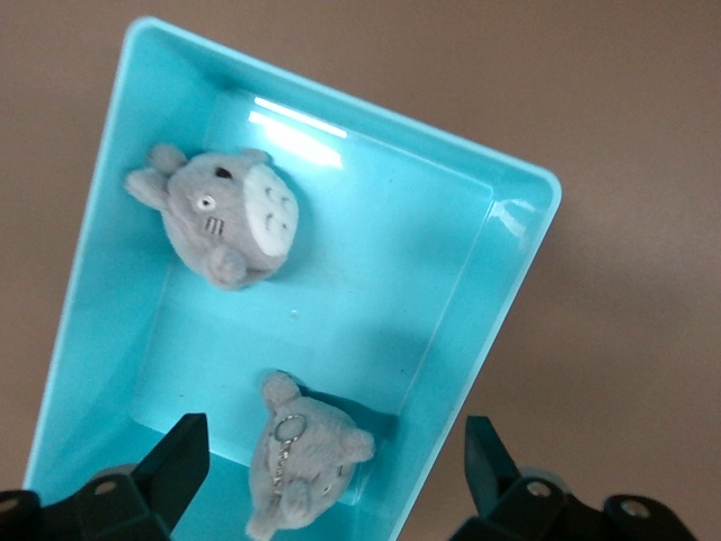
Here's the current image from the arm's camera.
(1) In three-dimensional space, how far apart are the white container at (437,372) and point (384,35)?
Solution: can't see any white container
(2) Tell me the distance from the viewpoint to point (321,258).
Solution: 346 millimeters
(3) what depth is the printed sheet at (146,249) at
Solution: not in frame
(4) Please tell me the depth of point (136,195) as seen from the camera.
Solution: 258 millimeters
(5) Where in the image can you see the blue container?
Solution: (372,259)
